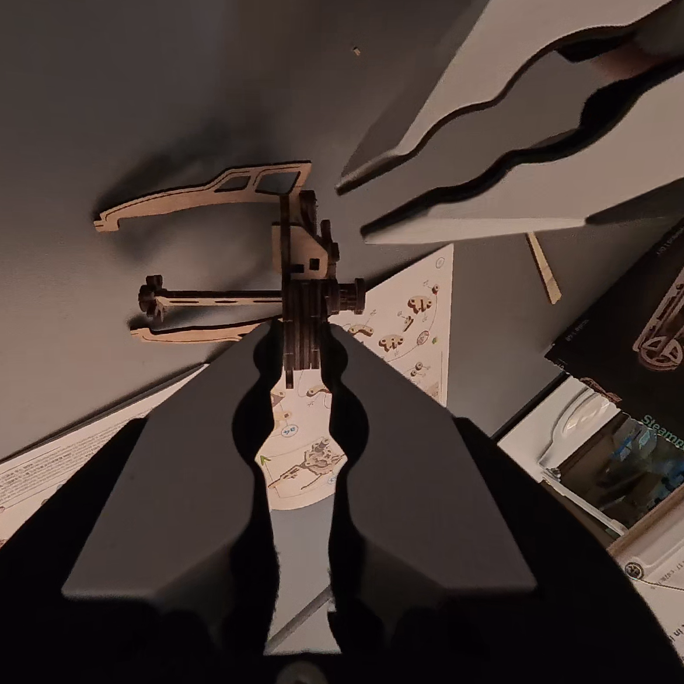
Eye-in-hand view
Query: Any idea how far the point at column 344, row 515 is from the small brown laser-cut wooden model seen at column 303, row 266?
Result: 10 cm
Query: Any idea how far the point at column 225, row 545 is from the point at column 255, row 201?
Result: 15 cm
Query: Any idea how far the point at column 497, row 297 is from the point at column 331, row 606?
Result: 34 cm
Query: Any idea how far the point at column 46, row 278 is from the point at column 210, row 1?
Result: 11 cm
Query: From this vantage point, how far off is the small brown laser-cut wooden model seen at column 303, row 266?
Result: 15 cm
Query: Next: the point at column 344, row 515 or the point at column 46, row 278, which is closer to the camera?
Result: The point at column 344, row 515
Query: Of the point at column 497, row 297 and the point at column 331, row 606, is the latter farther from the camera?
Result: Yes
